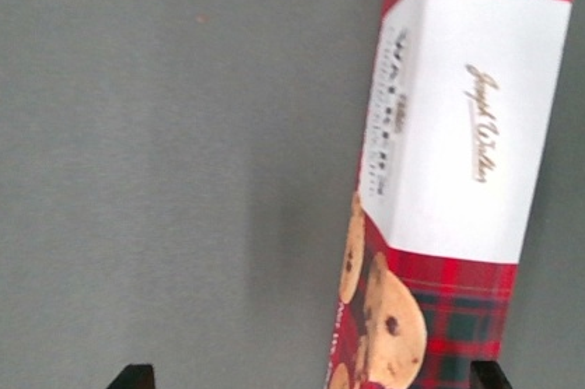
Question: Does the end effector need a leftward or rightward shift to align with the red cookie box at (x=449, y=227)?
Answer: Right

